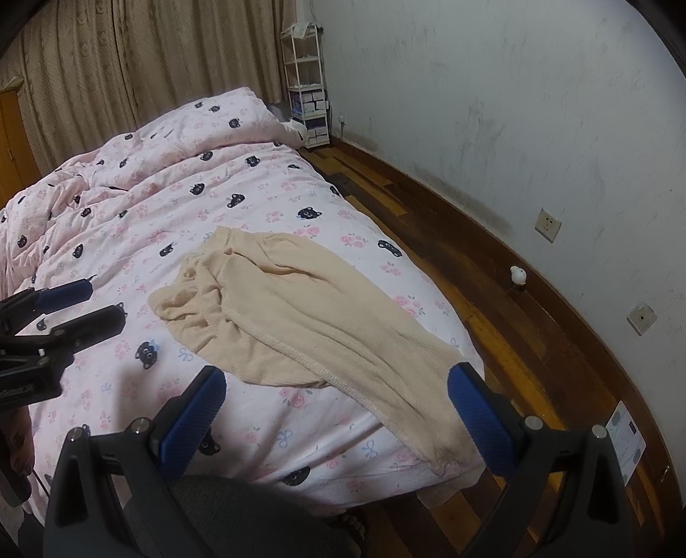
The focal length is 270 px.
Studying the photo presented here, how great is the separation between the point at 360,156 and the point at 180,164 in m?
1.470

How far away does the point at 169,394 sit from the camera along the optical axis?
20.5cm

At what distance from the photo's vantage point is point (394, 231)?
1.219 meters

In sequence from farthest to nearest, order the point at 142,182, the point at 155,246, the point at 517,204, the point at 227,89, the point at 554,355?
the point at 227,89 > the point at 517,204 > the point at 554,355 > the point at 142,182 > the point at 155,246

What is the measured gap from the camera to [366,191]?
4.919 ft

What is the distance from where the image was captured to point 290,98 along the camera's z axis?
184.4cm

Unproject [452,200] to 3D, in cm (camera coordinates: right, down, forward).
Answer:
(50.7, -36.6, 115.1)

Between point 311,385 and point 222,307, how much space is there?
117mm

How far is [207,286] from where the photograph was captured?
0.261 m

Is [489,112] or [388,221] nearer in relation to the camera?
[489,112]

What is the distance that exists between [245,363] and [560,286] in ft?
3.284

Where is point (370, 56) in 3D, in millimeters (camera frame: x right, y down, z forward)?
(162, -1261, 1146)

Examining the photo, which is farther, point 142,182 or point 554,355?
point 554,355

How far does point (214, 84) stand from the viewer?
155.0cm

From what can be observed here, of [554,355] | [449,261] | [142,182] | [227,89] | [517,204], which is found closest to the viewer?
[142,182]

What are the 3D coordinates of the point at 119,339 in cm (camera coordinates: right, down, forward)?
(-28.0, 7.5, 24.9)

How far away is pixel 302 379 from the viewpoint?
20.8 cm

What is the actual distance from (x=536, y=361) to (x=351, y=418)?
80.5 centimetres

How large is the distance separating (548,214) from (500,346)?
47.4 centimetres

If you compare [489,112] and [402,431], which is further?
[489,112]

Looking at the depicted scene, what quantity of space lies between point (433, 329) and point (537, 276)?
0.857 metres

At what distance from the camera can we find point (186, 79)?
139.2 cm

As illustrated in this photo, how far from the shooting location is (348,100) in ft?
5.200
